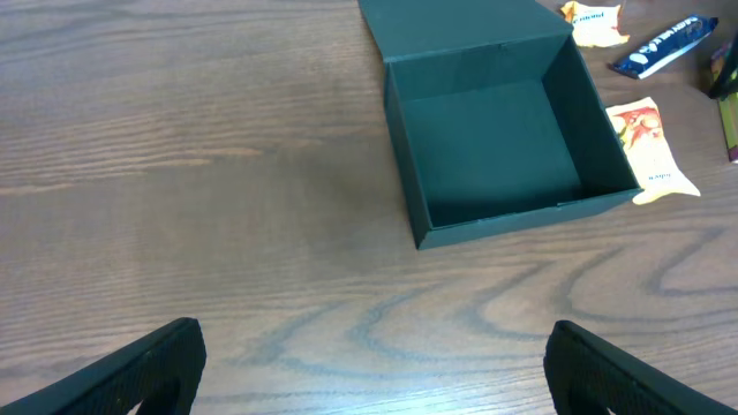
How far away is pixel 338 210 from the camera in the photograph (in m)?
0.410

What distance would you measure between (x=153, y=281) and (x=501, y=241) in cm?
36.7

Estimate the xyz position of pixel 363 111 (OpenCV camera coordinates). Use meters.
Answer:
(-0.010, -0.115, 0.447)

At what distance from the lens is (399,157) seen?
40.3cm

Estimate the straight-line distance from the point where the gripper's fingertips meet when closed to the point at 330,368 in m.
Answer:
0.296

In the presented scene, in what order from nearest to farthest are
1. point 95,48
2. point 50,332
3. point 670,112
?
point 50,332 → point 670,112 → point 95,48

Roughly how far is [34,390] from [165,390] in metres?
0.418

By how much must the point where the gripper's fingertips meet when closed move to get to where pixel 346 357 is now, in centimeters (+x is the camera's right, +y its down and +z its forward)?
(-2.4, 11.3, 26.9)

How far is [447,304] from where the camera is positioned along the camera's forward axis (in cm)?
37.9

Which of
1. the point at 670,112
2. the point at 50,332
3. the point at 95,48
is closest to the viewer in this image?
the point at 50,332

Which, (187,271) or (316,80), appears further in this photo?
(316,80)

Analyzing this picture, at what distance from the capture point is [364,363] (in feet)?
1.190

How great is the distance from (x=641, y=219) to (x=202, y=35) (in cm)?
57.2

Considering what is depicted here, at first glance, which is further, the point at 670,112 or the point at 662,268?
the point at 670,112

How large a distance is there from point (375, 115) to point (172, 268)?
0.280 meters

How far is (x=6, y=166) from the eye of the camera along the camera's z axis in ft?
1.411

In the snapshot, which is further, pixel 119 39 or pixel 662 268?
pixel 119 39

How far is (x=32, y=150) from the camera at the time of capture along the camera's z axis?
43.6 centimetres

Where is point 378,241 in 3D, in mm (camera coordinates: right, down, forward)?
(7, 36, 399)

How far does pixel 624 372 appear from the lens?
67mm

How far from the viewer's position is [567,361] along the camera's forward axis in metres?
0.086

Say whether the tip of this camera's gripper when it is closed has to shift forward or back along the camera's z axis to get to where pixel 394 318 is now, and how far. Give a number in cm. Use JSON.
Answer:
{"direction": "forward", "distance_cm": 28.0}

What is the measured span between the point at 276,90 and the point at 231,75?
6.2cm

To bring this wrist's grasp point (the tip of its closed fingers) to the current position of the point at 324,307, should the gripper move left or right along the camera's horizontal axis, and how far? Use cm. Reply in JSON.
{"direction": "left", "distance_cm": 4.7}

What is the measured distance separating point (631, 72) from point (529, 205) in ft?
0.700

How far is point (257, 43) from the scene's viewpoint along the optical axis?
1.569 ft

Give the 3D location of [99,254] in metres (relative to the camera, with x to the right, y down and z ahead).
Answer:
(-0.293, 0.050, 0.398)
